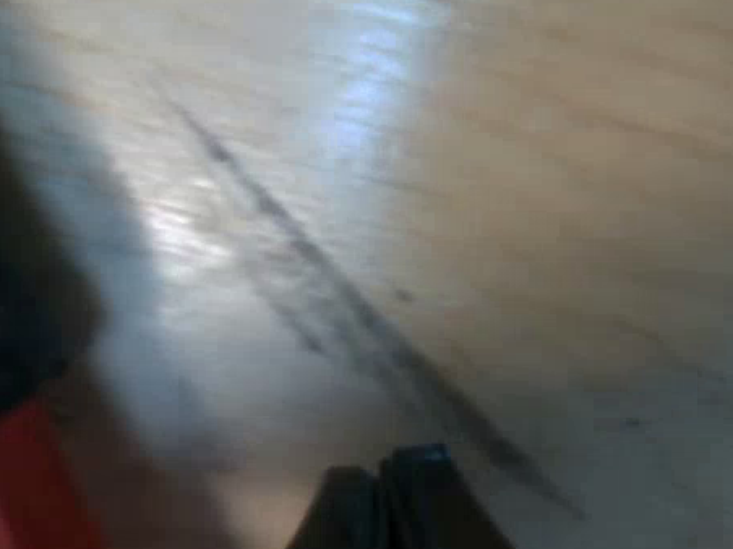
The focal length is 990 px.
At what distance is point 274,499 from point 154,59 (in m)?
0.058

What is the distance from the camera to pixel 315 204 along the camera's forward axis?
0.390 ft

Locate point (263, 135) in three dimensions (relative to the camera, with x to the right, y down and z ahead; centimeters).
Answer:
(-1.2, -1.7, 11.8)

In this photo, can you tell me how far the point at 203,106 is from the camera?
0.118 metres

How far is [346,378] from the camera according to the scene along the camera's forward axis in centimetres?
12.4

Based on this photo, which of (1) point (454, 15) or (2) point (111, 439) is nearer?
(1) point (454, 15)

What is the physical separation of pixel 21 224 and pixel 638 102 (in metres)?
0.076

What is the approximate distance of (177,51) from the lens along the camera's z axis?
117mm

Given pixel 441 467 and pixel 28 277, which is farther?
pixel 28 277

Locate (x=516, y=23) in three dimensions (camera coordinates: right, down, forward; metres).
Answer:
(0.016, -0.027, 0.109)

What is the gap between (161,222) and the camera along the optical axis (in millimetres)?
123

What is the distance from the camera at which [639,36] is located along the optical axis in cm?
10.8

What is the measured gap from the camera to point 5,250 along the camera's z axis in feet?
0.420

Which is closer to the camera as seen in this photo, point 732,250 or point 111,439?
point 732,250

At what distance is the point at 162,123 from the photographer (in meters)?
0.120

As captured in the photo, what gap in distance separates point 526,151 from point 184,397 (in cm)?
5.4

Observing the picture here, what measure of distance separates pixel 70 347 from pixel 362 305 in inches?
1.56

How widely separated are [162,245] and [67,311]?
16 mm

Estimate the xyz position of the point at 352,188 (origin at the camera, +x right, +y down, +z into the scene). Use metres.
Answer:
(-0.002, -0.010, 0.118)

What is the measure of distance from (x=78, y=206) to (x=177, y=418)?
0.030 m

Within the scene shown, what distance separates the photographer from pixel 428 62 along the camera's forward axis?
4.42 inches
